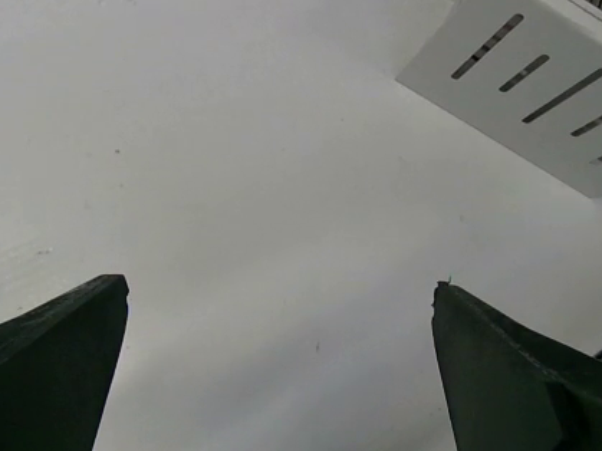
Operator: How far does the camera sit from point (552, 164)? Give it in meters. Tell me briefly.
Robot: From where the picture was taken, point (552, 164) is about 0.433 meters away.
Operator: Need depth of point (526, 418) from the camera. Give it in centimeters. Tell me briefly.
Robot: Point (526, 418) appears at a camera distance of 8.6 centimeters.
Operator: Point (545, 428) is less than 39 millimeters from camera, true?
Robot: no
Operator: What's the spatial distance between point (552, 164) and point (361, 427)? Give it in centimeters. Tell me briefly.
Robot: As the crow flies, point (552, 164) to point (361, 427) is 24.6 centimeters.
